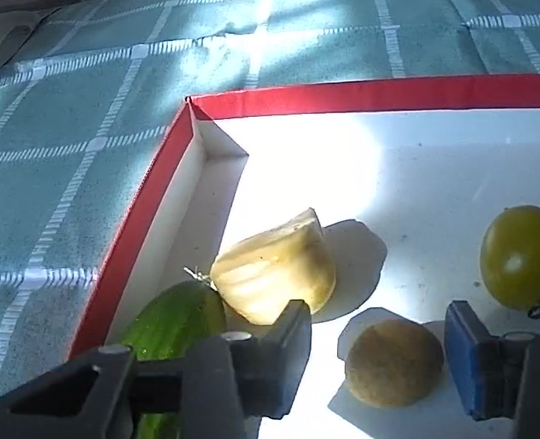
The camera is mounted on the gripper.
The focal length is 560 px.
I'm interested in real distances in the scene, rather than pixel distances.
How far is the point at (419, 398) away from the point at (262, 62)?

25.4 cm

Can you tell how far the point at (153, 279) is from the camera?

21.9 cm

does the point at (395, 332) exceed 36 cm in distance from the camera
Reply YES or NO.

NO

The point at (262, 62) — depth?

35.3 cm

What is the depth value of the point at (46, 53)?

42.2 cm

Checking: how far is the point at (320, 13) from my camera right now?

40.0 cm

